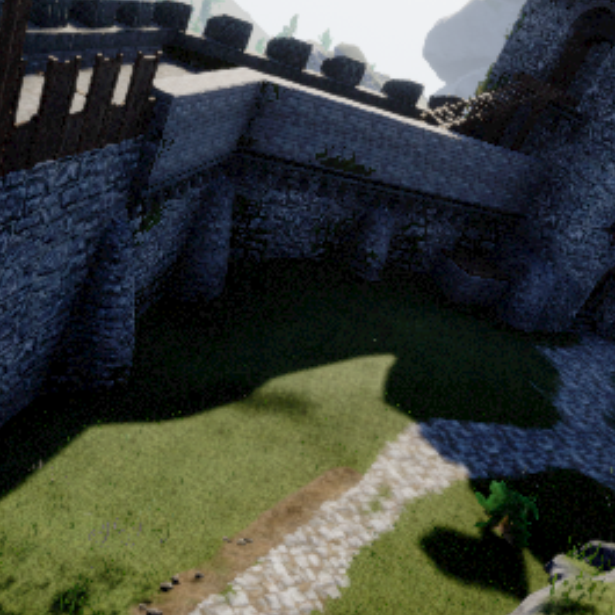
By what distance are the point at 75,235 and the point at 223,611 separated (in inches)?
405

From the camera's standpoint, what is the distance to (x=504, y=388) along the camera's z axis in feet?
95.6

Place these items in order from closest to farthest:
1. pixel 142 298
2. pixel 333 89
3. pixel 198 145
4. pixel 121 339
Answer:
pixel 121 339 → pixel 198 145 → pixel 142 298 → pixel 333 89

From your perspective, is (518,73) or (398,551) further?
(518,73)

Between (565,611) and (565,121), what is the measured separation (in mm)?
30097

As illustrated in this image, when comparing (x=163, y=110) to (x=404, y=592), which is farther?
(x=163, y=110)

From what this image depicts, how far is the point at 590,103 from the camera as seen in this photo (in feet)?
119

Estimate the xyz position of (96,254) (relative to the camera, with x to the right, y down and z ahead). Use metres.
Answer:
(-6.03, -1.44, 20.83)

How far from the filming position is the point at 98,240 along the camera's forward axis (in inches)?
815

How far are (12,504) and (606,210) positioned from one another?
2978 centimetres

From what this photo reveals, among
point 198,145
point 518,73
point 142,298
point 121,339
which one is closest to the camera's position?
point 121,339

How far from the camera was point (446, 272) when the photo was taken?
122 feet

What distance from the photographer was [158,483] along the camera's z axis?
18666 mm

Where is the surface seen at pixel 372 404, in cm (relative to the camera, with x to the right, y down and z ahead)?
(205, 329, 2443)

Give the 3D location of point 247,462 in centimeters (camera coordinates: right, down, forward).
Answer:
(-176, 445, 2058)

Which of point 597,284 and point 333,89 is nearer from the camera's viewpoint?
point 333,89

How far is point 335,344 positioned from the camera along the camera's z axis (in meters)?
28.0

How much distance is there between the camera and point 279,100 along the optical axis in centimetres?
2826

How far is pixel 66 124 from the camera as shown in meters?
15.9

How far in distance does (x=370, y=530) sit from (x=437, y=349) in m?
13.2

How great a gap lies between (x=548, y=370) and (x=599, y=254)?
8.11m

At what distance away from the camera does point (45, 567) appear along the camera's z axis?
1435 cm

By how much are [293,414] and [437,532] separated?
6.23 m
